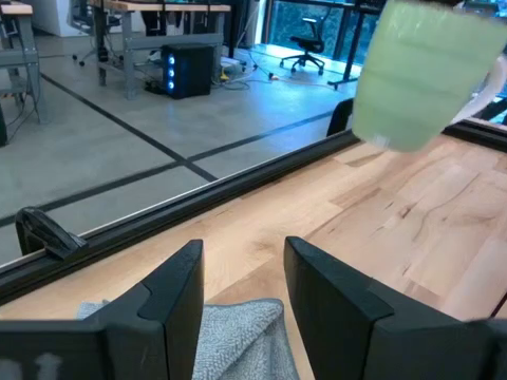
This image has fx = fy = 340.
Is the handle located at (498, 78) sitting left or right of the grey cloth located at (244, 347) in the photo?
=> right
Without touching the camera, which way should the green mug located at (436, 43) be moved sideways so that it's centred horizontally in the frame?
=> left
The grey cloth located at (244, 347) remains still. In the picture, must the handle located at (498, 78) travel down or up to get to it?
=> down
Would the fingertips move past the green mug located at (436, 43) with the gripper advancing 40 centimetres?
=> yep
